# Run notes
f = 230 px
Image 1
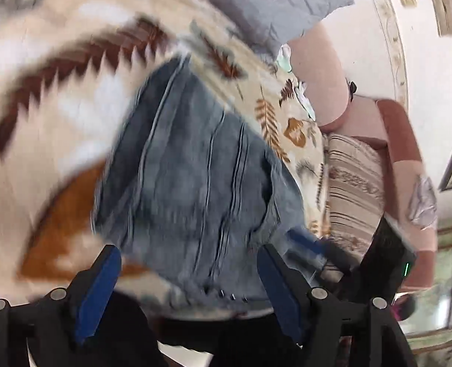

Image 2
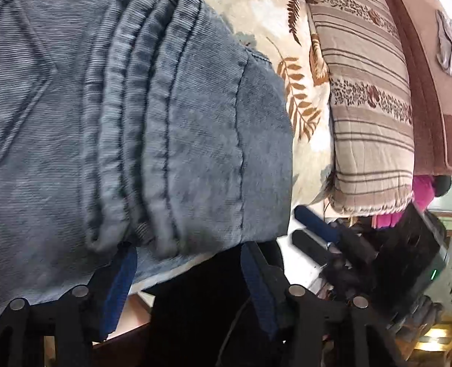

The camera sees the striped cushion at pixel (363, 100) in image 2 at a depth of 41 cm.
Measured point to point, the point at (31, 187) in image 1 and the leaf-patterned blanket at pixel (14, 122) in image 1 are 4 cm apart.
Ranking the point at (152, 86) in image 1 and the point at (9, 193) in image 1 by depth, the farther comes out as the point at (152, 86) in image 1.
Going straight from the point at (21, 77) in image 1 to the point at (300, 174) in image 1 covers 57 cm.
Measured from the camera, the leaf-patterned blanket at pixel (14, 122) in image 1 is 9 cm away.
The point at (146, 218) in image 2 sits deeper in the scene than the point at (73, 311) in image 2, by 6 cm.
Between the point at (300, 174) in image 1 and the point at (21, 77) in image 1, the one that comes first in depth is the point at (21, 77) in image 1.
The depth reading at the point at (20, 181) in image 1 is 10 cm.
